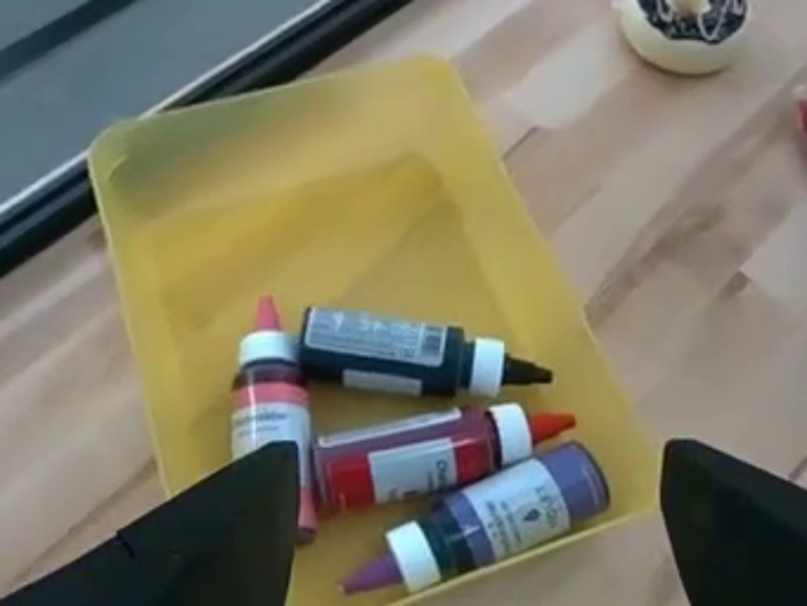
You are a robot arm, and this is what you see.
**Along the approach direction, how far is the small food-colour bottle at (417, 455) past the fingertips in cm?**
Around 20 centimeters forward.

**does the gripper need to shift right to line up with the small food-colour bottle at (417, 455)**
nope

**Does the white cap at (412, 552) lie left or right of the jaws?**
left

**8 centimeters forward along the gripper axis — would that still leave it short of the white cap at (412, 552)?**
yep

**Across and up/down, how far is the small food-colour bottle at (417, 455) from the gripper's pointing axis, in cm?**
Go 1 centimeter left and 11 centimeters down.

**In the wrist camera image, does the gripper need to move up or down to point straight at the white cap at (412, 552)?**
Needs to go down.

